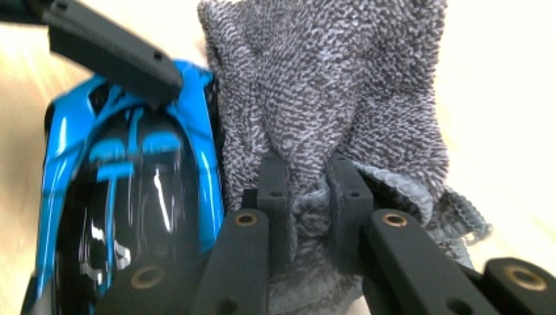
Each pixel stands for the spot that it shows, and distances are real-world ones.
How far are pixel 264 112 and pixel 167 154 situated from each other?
0.04 metres

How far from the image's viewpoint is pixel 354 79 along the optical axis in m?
0.08

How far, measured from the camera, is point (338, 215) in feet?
0.23

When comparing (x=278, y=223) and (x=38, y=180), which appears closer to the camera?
(x=278, y=223)

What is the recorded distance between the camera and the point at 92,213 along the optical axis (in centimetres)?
8.5

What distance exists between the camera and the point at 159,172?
0.309 feet

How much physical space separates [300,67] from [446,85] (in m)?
0.10

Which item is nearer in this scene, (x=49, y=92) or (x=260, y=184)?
(x=260, y=184)

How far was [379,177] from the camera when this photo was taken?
77 mm

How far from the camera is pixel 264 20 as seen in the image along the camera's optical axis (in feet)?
0.31

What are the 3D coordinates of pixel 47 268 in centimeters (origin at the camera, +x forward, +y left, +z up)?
(8.9, 7.2, -3.5)

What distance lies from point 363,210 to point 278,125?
3.3 cm

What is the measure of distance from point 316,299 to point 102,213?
0.223ft

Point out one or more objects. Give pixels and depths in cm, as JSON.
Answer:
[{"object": "soft grey terry cloth", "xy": [328, 84], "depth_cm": 7.7}]

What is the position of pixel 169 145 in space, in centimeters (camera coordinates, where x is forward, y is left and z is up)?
(10.5, 4.0, 0.4)

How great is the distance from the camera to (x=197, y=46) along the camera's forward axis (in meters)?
0.15

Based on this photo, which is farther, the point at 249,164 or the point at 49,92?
the point at 49,92

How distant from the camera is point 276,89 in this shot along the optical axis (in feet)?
0.26
